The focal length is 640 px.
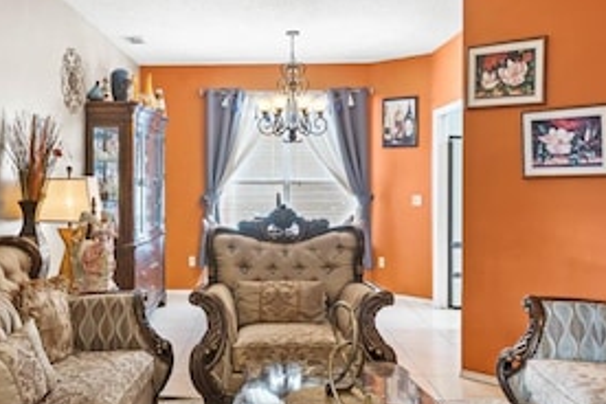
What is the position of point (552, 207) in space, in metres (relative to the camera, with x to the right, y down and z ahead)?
(1.58, 0.02, 4.34)

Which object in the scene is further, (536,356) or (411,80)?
(411,80)

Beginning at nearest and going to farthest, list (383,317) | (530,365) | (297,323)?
(530,365) → (297,323) → (383,317)

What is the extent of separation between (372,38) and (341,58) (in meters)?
1.06

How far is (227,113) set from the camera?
302 inches

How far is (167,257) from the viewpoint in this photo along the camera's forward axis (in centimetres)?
775

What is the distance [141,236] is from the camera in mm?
6066

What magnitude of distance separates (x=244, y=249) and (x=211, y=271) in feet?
0.88

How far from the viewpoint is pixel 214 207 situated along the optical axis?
7738 mm

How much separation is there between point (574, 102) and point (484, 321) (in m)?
1.58

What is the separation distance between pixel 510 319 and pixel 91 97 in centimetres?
389

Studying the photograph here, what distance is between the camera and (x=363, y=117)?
776cm

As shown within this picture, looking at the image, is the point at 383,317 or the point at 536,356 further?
the point at 383,317

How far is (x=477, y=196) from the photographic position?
15.0ft

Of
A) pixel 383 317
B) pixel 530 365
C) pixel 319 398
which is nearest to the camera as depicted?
pixel 319 398

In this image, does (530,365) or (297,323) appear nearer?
(530,365)

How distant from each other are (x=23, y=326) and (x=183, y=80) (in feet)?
17.6

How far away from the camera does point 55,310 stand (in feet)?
10.4

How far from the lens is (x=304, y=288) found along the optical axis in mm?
4199

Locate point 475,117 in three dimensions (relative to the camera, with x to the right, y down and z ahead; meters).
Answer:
(1.18, -0.60, 4.59)

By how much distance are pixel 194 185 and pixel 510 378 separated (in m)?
5.00

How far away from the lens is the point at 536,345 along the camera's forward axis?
3.52 metres

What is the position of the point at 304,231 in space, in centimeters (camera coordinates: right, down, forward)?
(-1, 20, 457)
